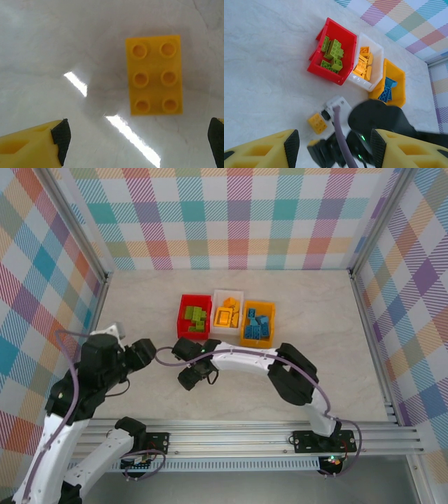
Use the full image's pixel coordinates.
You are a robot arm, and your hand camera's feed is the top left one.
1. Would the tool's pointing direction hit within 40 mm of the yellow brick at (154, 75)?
yes
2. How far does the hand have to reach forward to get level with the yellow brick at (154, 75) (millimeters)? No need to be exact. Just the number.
20
